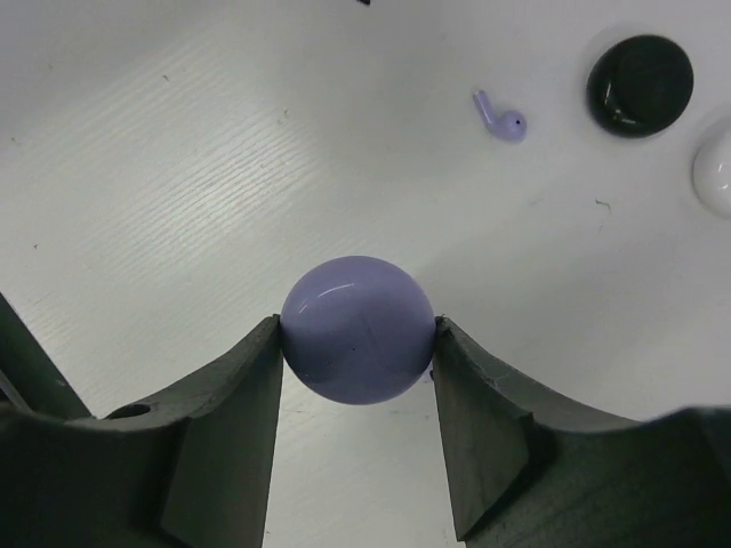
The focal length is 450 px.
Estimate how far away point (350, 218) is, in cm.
24.2
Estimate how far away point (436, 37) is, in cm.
23.1
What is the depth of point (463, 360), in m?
0.106
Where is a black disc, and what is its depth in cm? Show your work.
Pixel: (641, 80)
Edges: (640, 35), (640, 136)
Size in pixels = 136 − 35 = 101 px
Physical size ≈ 4.8 cm
Depth = focal length × physical size ÷ size in pixels = 450 × 4.8 ÷ 101 = 21.4 cm
